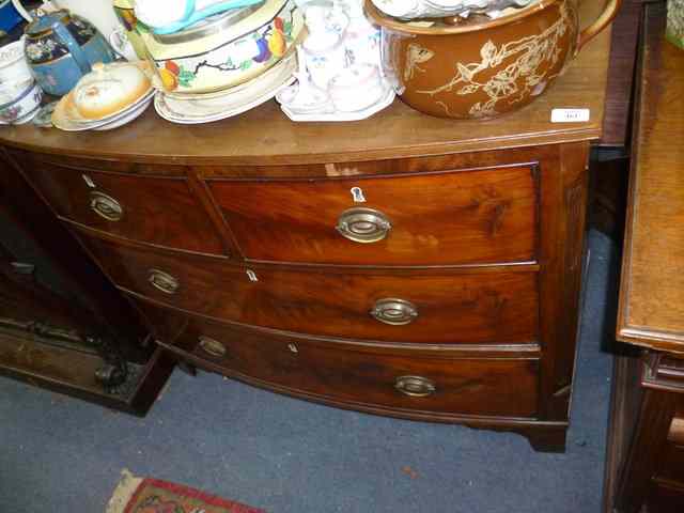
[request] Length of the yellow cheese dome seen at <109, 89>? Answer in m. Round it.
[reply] 0.14 metres
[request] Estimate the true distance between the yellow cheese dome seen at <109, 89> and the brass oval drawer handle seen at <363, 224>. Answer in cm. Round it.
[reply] 53 centimetres
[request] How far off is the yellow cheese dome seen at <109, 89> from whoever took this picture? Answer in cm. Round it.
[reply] 161 centimetres
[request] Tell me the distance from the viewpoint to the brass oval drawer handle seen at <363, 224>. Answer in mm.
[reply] 1548 millimetres
